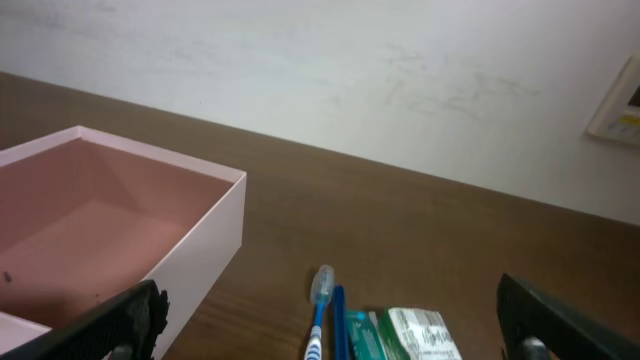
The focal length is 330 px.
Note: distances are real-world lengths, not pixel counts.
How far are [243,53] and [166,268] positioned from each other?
0.47 m

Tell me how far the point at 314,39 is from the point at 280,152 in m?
0.20

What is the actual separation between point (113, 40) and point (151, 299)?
2.328ft

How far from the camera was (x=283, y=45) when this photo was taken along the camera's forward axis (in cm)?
56.8

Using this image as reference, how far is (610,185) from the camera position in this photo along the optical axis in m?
0.56

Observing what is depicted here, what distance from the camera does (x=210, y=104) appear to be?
2.122 ft

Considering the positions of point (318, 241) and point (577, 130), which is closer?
point (318, 241)

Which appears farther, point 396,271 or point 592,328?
point 396,271

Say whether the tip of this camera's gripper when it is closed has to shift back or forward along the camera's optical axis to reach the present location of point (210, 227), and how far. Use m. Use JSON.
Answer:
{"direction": "forward", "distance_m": 0.170}

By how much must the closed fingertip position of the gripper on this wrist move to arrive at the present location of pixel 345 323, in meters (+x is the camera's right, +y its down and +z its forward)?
(0.025, 0.092, 0.189)

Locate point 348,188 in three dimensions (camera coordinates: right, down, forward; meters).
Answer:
(0.050, 0.015, 0.522)

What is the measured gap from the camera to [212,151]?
1.805 ft

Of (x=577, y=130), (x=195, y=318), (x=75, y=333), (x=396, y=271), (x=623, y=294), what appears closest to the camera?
(x=75, y=333)

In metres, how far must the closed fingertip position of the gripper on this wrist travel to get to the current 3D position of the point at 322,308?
0.22

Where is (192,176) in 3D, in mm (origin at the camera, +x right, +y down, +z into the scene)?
(-127, -2, 330)

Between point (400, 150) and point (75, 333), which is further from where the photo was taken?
point (400, 150)

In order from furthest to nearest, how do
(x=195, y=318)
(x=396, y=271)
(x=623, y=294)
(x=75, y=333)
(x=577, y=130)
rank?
(x=577, y=130) > (x=623, y=294) > (x=396, y=271) > (x=195, y=318) > (x=75, y=333)

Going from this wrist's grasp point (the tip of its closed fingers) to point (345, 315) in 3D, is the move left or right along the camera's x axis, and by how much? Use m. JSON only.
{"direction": "right", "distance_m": 0.026}

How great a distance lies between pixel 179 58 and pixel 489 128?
22.94 inches

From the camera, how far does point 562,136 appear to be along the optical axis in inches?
21.40

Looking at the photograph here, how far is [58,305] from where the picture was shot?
262 millimetres

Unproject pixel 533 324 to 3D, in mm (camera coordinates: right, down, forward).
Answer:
(52, 35, 77)

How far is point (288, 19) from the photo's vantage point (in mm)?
547

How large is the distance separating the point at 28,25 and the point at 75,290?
661 millimetres

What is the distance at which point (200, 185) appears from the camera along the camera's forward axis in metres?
0.33

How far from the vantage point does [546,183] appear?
58.4 centimetres

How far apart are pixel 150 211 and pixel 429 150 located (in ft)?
1.54
